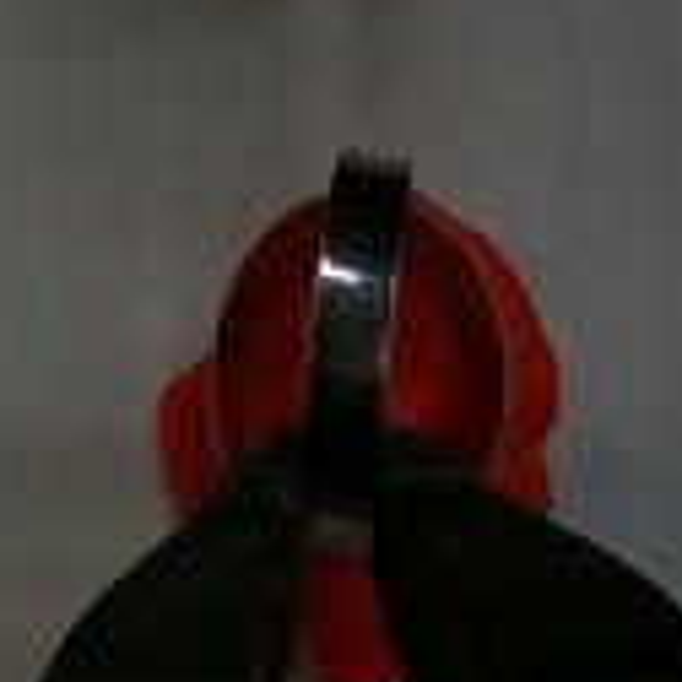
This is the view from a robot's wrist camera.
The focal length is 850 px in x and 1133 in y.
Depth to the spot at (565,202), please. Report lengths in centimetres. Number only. 22.1
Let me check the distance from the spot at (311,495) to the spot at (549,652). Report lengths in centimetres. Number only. 4.8
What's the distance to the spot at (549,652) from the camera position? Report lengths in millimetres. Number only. 78
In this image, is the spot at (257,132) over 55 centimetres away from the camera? no
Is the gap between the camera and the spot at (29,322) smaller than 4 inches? no
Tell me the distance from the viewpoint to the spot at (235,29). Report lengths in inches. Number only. 9.2
